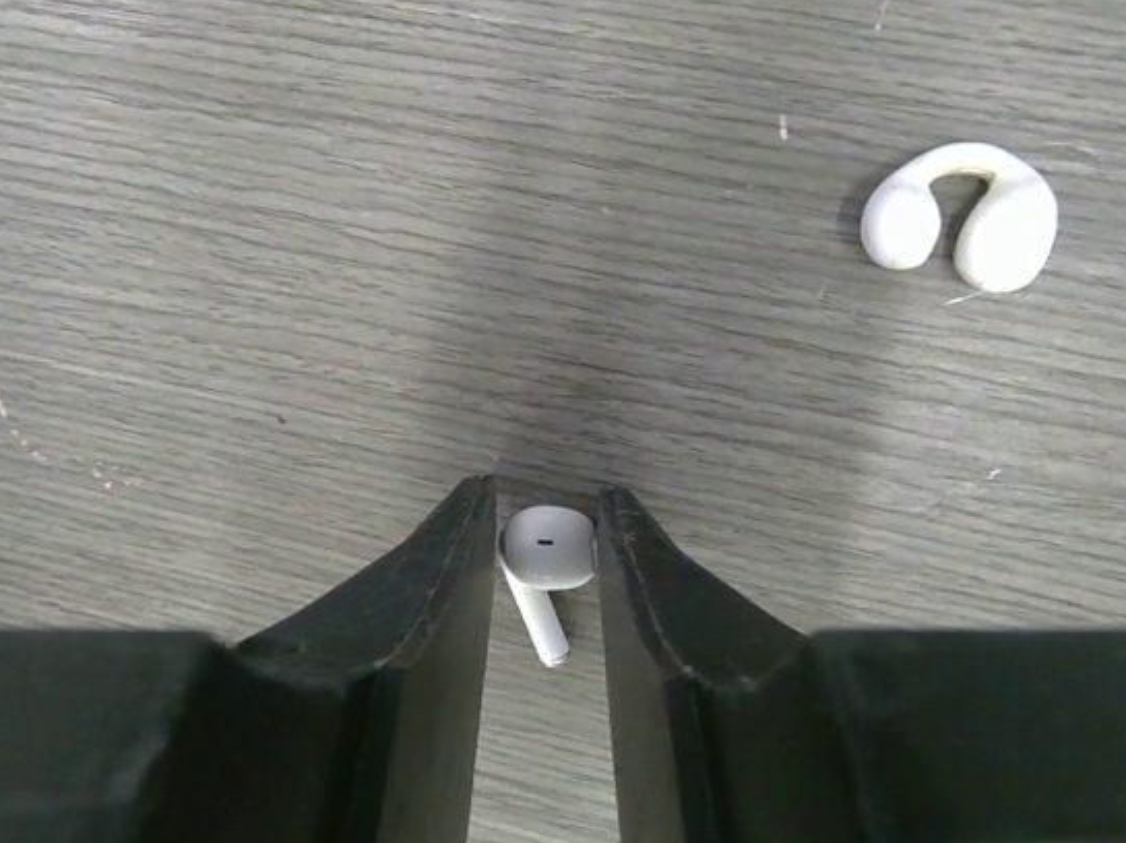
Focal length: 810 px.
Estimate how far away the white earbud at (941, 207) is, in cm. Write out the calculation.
Actual span ≈ 2.7 cm
Edge pixels: (874, 192), (1055, 233)
Span in the image = √((1055 − 874)² + (233 − 192)²) = 186 px
Distance from the camera = focal length × actual span ÷ span in the image = 810 × 2.7 ÷ 186 = 11.8 cm
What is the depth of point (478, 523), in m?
0.131
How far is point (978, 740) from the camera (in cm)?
3.1
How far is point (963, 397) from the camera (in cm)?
13.8
